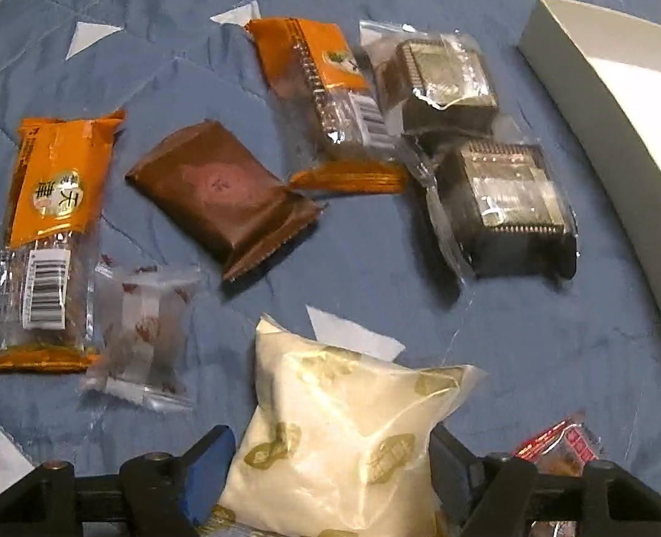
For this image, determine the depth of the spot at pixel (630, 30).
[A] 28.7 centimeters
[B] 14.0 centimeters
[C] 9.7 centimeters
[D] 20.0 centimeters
[A]
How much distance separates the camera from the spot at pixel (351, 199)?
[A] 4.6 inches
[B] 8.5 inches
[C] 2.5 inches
[B]
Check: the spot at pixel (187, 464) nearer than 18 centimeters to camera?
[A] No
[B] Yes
[B]
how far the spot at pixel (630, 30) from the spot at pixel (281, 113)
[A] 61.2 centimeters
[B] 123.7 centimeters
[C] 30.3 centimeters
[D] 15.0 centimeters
[C]
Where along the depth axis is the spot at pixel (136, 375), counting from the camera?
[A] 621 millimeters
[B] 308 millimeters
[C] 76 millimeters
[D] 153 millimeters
[D]
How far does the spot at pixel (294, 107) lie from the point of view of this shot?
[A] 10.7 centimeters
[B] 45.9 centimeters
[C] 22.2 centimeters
[C]
